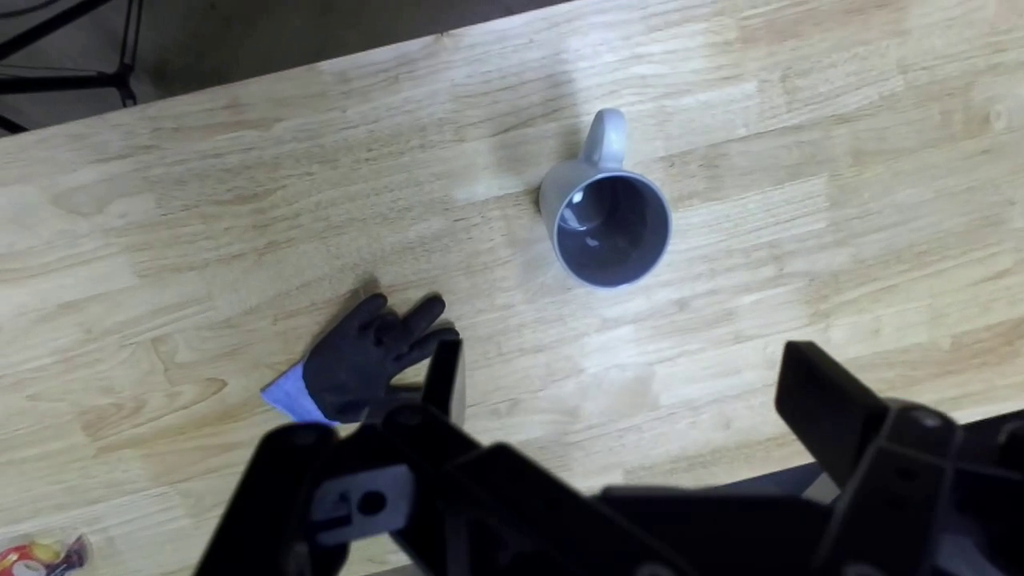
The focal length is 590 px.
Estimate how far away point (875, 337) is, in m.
0.607
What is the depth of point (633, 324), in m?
0.574
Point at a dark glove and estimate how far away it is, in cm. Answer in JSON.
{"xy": [378, 342], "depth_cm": 53.6}
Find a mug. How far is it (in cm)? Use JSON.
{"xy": [606, 213], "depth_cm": 52.1}
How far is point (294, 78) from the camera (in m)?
0.468
